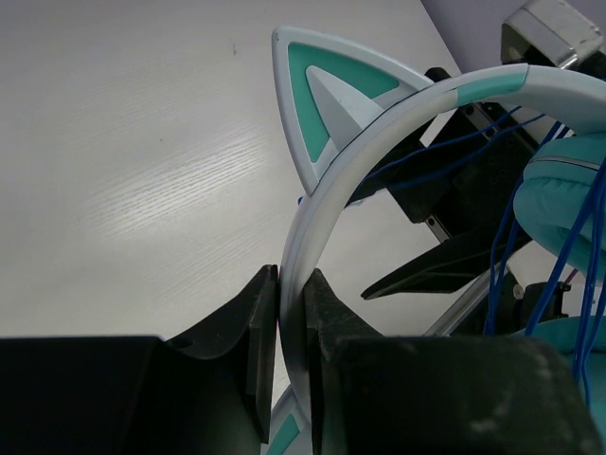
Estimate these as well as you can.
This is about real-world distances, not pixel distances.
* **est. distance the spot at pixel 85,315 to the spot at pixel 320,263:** 28.8cm
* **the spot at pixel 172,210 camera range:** 44.5cm
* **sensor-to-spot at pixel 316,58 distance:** 12.0cm
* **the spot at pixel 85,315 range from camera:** 38.3cm
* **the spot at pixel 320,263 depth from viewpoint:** 51.9cm
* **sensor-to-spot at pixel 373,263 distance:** 55.8cm
